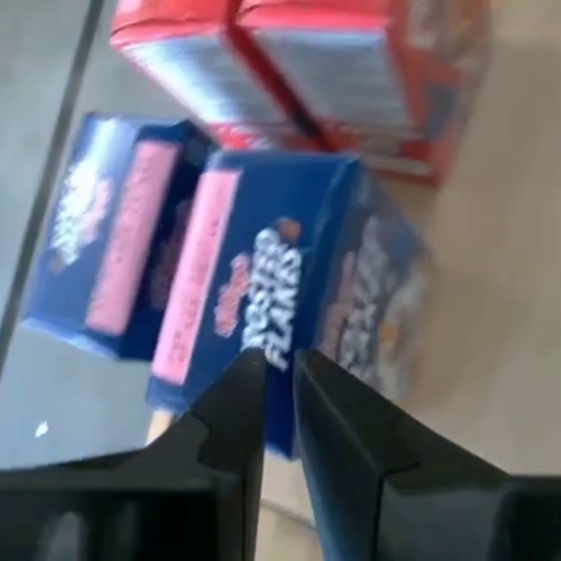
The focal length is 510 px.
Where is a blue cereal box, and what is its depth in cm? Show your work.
Pixel: (105, 262)
Edges: (83, 347), (147, 121)
Size in pixels = √((147 - 83)² + (347 - 121)²) = 235 px
True size ≈ 6.6 cm
Depth = focal length · true size / size in pixels = 510 · 6.6 / 235 = 14.3 cm
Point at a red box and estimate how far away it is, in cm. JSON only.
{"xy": [181, 39], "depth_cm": 15.2}
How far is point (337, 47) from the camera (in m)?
0.135
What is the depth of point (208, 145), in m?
0.148
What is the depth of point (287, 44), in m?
0.141
